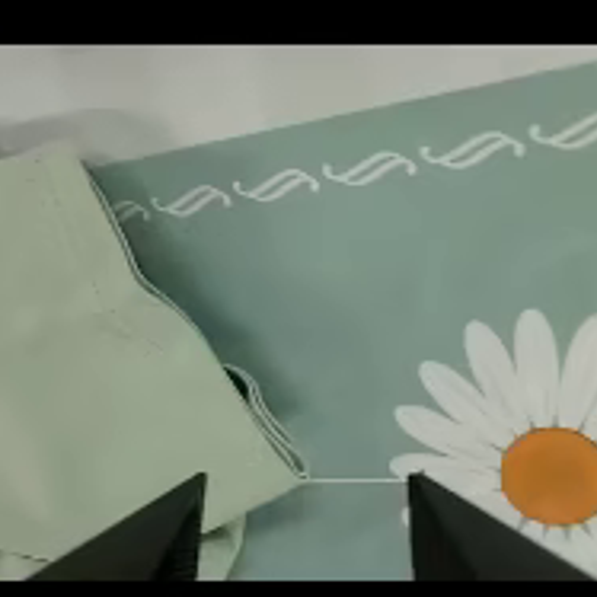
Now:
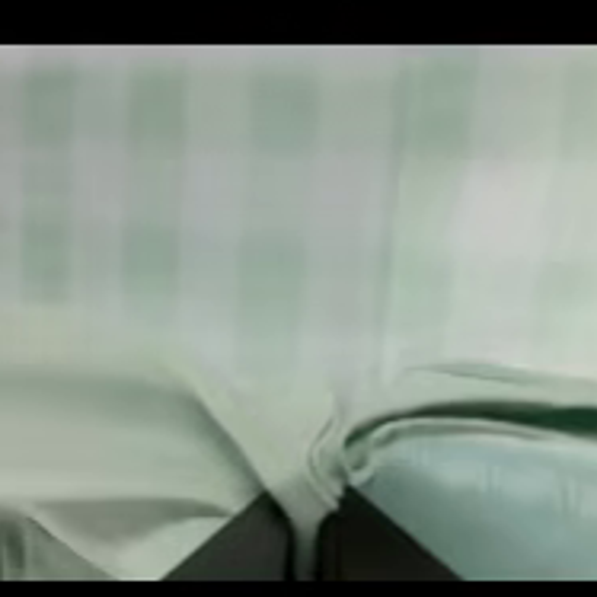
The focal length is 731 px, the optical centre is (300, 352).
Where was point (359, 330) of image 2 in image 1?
out of view
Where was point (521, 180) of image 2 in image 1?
out of view
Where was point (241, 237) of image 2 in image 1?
out of view
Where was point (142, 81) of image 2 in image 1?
out of view
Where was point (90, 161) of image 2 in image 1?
out of view
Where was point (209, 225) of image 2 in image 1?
out of view
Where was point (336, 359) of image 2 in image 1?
out of view
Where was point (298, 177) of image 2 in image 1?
out of view
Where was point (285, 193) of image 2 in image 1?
out of view
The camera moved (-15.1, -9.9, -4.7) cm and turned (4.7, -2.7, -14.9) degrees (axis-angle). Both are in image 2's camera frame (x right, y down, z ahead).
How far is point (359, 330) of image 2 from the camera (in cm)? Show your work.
In image 1: out of view, so can't triangulate
Depth ≈ 37.6 cm
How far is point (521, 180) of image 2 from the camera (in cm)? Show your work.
In image 1: out of view, so can't triangulate
Depth ≈ 33.7 cm
